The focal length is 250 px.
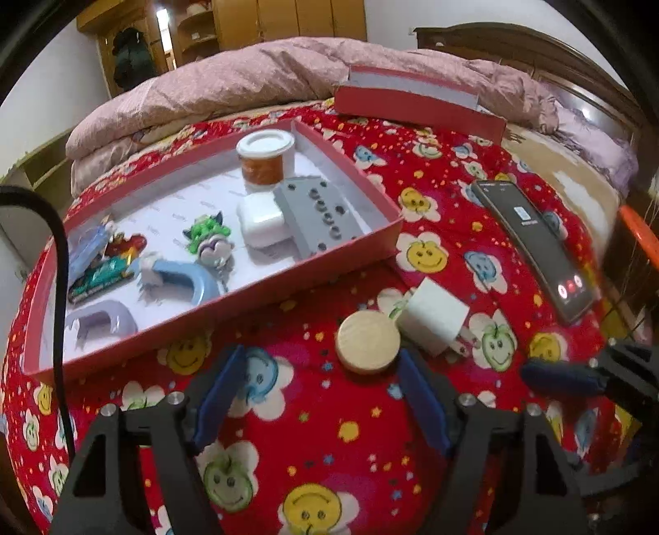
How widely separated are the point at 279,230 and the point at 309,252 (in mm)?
27

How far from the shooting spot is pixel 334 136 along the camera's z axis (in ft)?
0.81

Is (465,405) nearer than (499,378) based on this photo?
Yes

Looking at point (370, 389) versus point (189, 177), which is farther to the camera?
point (189, 177)

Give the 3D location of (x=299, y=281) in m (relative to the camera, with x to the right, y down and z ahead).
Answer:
(-0.010, 0.000, 0.126)

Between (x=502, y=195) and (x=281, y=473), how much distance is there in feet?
0.94

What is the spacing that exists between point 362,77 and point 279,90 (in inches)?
10.02

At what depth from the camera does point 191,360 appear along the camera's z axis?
118 mm

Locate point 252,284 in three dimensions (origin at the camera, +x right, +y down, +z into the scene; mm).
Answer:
(-29, 1, 107)

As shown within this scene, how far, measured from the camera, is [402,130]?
28.4cm

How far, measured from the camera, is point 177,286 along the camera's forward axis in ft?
0.47

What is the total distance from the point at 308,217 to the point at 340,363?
8.2 cm

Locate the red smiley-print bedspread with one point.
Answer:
[330, 412]

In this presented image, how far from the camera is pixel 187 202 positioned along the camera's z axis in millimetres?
193

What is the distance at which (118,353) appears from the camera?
9.9cm

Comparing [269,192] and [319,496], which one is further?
[269,192]

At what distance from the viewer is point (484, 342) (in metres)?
0.12

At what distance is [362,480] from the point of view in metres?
0.09
